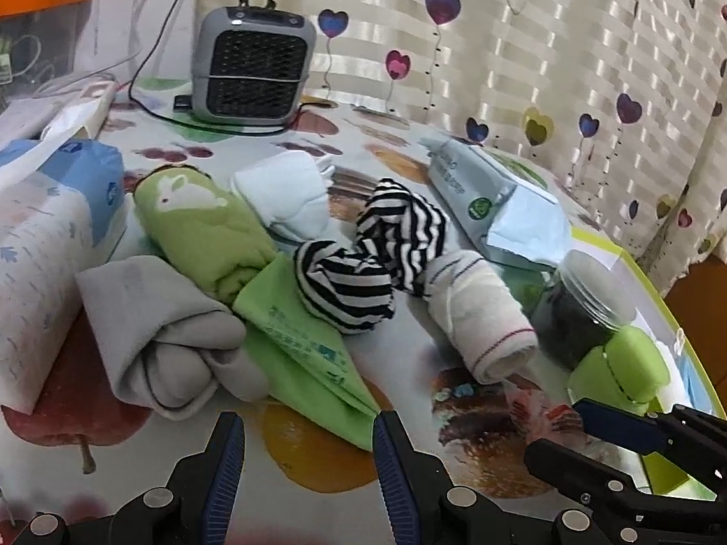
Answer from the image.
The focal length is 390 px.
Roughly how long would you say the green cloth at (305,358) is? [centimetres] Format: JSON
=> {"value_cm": 8.4}
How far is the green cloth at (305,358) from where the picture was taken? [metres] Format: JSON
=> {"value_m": 0.167}
